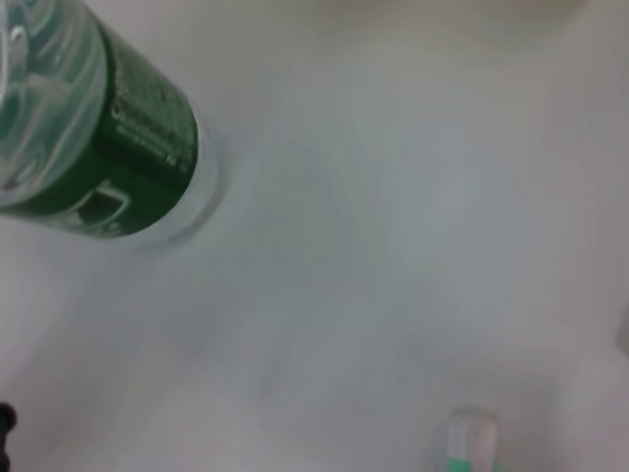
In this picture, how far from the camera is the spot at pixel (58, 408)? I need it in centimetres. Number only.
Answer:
21.4
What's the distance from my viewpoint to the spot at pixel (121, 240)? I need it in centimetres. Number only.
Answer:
19.0
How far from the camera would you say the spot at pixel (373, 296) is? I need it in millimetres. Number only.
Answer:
200
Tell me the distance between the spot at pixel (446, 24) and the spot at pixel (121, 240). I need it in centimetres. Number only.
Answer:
13.2
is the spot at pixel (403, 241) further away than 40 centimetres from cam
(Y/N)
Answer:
N
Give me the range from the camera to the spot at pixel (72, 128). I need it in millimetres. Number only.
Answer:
131
